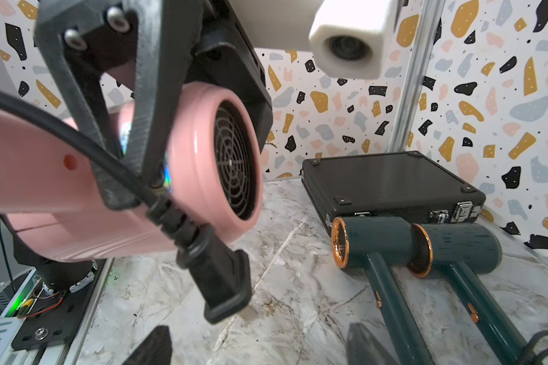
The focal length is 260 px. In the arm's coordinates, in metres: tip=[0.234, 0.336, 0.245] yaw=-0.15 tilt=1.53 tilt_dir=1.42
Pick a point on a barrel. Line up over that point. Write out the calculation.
Barrel: at (200, 151)
Going straight down, the gripper lands: below the image
Error right in the image ~ -0.022 m
Error up in the image ~ 0.028 m
Image right, in the arm's axes = (cos(yaw), sin(yaw)) = (cos(-0.15), sin(-0.15)) = (0.989, -0.149)
Image up, in the arm's axes = (-sin(yaw), cos(yaw)) = (0.149, 0.989)
Move = error right * image right + error up * image up = -0.022 * (0.989, -0.149) + 0.028 * (0.149, 0.989) = (-0.018, 0.031) m
New position = tip + move = (0.234, 0.336) + (-0.018, 0.031) = (0.216, 0.367) m
Distance to move = sqrt((-0.018)**2 + 0.031**2) = 0.036 m
Lined up already (within 0.02 m)? 0.036 >= 0.02, so no
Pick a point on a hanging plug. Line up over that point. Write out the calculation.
Hanging plug: at (216, 277)
Going straight down, the gripper lands: below the image
Error right in the image ~ -0.016 m
Error up in the image ~ 0.007 m
Image right, in the arm's axes = (cos(yaw), sin(yaw)) = (cos(-0.15), sin(-0.15)) = (0.989, -0.149)
Image up, in the arm's axes = (-sin(yaw), cos(yaw)) = (0.149, 0.989)
Move = error right * image right + error up * image up = -0.016 * (0.989, -0.149) + 0.007 * (0.149, 0.989) = (-0.015, 0.009) m
New position = tip + move = (0.234, 0.336) + (-0.015, 0.009) = (0.219, 0.345) m
Distance to move = sqrt((-0.015)**2 + 0.009**2) = 0.017 m
Lined up already (within 0.02 m)? 0.017 < 0.02, so yes
